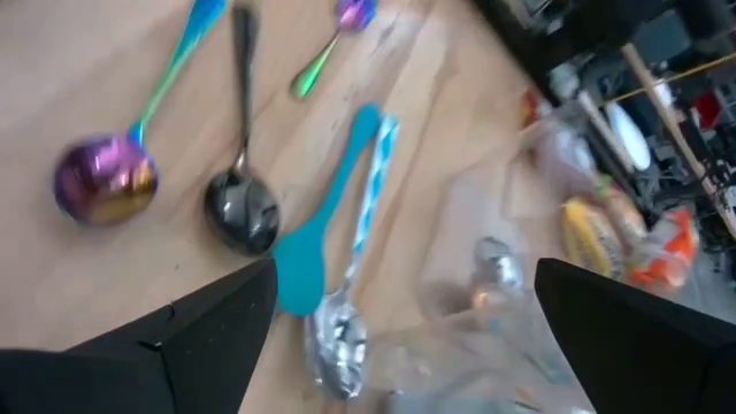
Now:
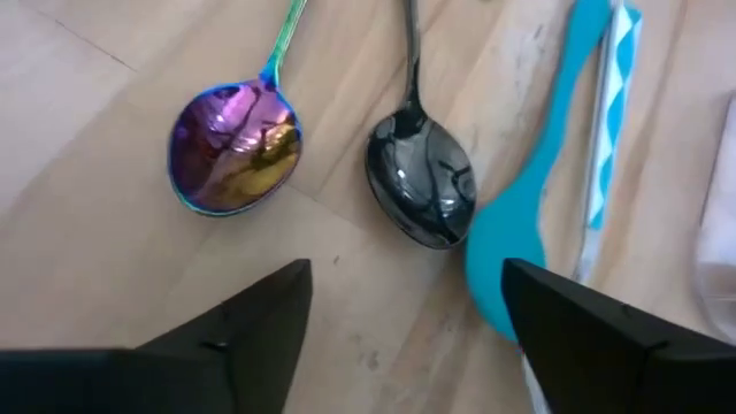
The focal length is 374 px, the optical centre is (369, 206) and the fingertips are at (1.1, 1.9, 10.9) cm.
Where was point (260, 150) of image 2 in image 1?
[127, 186]
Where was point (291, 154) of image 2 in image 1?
[149, 191]
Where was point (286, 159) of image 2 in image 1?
[146, 194]
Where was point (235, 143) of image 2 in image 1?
[110, 179]
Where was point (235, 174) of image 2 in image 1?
[108, 201]
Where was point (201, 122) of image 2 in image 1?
[85, 163]
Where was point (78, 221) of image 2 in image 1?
out of view
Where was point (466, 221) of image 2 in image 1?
[269, 241]
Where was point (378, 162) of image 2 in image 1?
[213, 201]
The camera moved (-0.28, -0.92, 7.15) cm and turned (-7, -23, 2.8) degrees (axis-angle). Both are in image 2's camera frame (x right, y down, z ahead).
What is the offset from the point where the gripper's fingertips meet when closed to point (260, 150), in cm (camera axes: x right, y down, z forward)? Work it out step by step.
Same point in image 1: (127, 186)
Lens distortion: small
Corrected for the turn = (127, 186) rotated by (7, 23, -2.8) degrees = (301, 152)
Shift in x = 301 - 260 = 41 px
Pixels from centre = 301 - 369 = -68 px
Depth = (focal length × move right - pixels from centre × move ahead) / shift = (374 × (-0.28) - (-68) × 7.15) / 41 = (-104.72 - (-486.2)) / 41 = 381.48 / 41 = 9.3 cm
Right of the camera = (x - centre x) × depth / focal length = (260 - 369) × 9.3 / 374 = -2.7 cm
Down from the camera = (y - centre y) × depth / focal length = (150 - 206) × 9.3 / 374 = -1.4 cm
Offset = (right, down, depth) - fingertips = (-2.7, -1.4, 9.3) - (1.1, 1.9, 10.9) = (-3.8, -3.3, -1.6) cm
Would closing now pinch that exact spot? no
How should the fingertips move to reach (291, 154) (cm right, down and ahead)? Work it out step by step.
Same point in image 1: (149, 191)
Lens distortion: small
Corrected for the turn = (149, 191) rotated by (7, 23, -2.8) degrees = (317, 155)
Shift in x = 317 - 291 = 26 px
Pixels from centre = 317 - 369 = -52 px
Depth = (focal length × move right - pixels from centre × move ahead) / shift = (374 × (-0.28) - (-52) × 7.15) / 26 = (-104.72 - (-371.8)) / 26 = 267.08 / 26 = 10.3 cm
Right of the camera = (x - centre x) × depth / focal length = (291 - 369) × 10.3 / 374 = -2.1 cm
Down from the camera = (y - centre y) × depth / focal length = (154 - 206) × 10.3 / 374 = -1.4 cm
Offset = (right, down, depth) - fingertips = (-2.1, -1.4, 10.3) - (1.1, 1.9, 10.9) = (-3.2, -3.3, -0.6) cm
Would closing now pinch that exact spot? no
